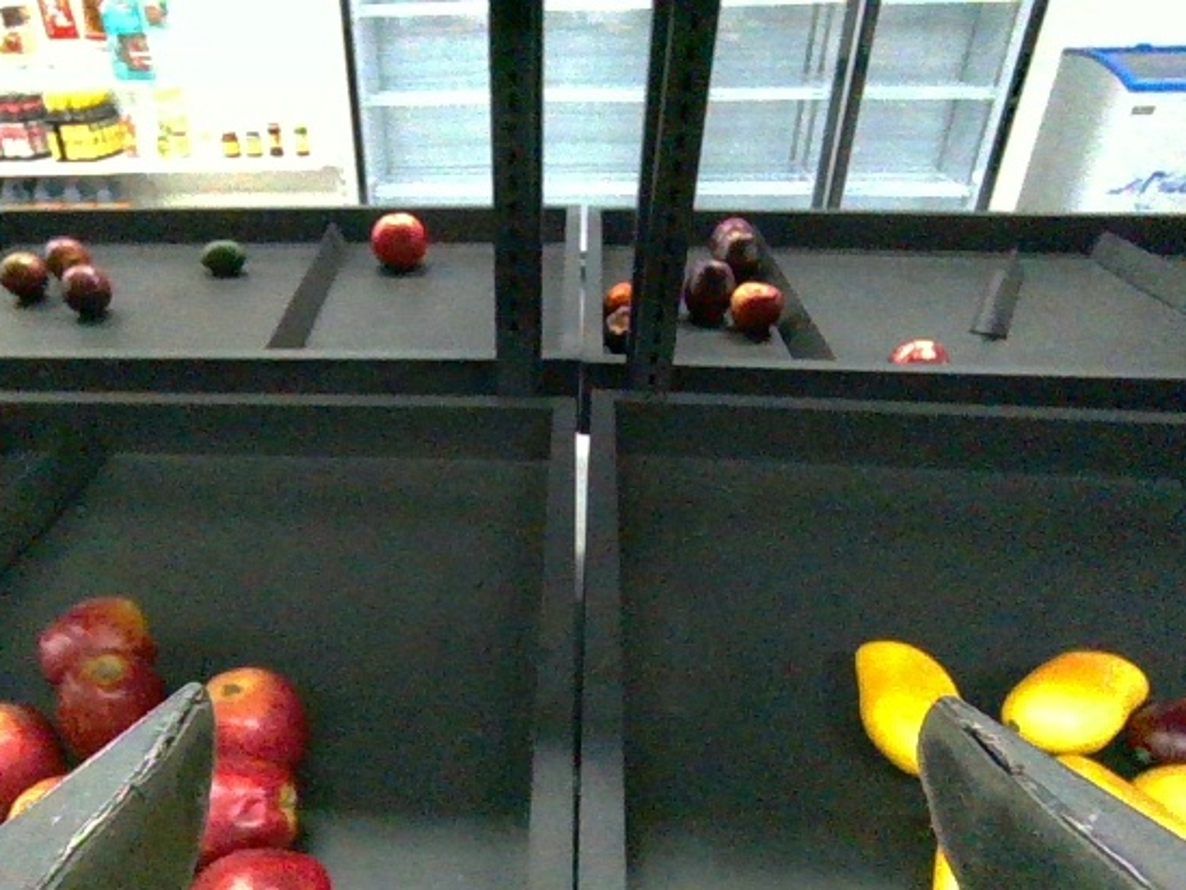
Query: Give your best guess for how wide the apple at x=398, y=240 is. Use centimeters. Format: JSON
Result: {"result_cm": 10.2}
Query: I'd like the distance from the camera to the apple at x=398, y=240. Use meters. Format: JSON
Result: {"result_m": 1.491}
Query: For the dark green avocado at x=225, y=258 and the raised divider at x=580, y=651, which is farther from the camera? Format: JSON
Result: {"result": "dark green avocado"}
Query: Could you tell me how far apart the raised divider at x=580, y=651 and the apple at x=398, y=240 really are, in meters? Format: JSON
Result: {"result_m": 1.045}
